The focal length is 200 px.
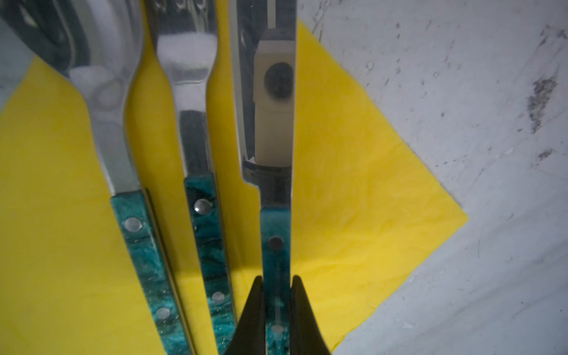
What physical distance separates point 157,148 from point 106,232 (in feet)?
0.145

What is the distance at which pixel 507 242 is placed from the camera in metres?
0.133

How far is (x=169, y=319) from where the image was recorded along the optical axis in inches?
3.87

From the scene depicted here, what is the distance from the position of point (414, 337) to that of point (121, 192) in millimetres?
204

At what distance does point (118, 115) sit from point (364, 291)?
0.151 meters

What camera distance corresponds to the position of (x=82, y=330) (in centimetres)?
10.1

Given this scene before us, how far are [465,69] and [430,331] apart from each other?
0.540 feet

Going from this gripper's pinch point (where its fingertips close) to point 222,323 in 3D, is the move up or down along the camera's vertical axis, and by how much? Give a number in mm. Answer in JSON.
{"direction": "down", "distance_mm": 21}

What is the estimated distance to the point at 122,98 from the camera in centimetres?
7.3

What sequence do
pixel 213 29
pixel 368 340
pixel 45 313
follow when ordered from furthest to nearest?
pixel 368 340, pixel 45 313, pixel 213 29

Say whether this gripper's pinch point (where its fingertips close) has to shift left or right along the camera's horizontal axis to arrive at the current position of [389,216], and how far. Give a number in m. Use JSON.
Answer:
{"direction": "right", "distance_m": 0.062}

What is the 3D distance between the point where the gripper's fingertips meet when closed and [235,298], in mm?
30

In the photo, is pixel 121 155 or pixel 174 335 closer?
pixel 121 155

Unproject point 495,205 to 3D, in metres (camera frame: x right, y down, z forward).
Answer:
(0.133, 0.018, 0.123)

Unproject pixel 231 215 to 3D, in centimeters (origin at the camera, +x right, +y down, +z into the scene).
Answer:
(-2.3, 1.8, 9.7)

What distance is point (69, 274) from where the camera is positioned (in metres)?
0.092

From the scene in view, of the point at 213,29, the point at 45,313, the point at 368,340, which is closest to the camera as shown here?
the point at 213,29

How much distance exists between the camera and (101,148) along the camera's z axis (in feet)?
0.243

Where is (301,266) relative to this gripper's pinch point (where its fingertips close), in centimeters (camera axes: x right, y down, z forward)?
(1.3, -0.3, 1.7)

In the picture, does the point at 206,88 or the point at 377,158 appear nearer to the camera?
the point at 206,88

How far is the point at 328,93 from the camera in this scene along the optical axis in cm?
8.9

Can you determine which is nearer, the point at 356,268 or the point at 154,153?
the point at 154,153

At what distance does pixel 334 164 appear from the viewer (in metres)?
0.098

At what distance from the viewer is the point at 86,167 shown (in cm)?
8.2

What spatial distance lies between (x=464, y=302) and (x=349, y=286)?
9.7 centimetres

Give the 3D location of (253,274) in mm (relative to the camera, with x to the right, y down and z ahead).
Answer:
(-14, 50, 108)

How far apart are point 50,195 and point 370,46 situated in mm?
148
